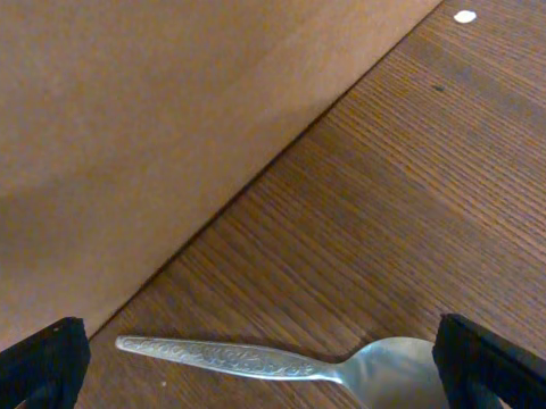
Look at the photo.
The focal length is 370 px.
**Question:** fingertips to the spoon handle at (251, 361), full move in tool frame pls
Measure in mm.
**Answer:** left 4 millimetres / down 45 millimetres / forward 31 millimetres

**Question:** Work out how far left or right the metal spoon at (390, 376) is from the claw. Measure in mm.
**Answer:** right 48 millimetres

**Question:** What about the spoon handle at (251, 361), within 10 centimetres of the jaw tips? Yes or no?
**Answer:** yes

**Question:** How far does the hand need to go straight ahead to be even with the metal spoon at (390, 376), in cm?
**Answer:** approximately 2.3 centimetres

